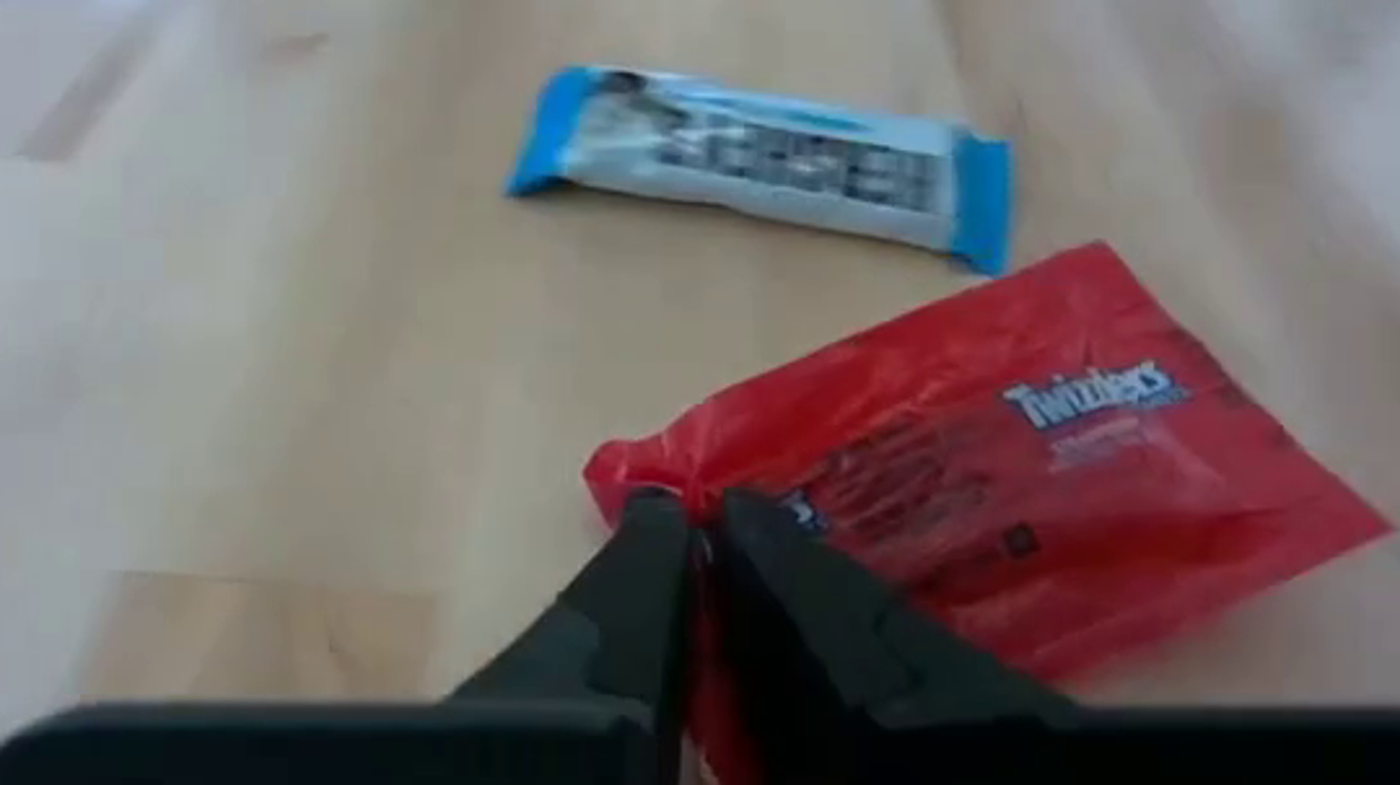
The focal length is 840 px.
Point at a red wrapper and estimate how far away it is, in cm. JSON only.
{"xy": [1082, 410], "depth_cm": 10.0}
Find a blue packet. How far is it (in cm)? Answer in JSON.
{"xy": [657, 136], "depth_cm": 13.2}
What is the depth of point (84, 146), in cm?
13.5
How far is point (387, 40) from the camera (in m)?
0.151
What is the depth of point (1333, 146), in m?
0.138
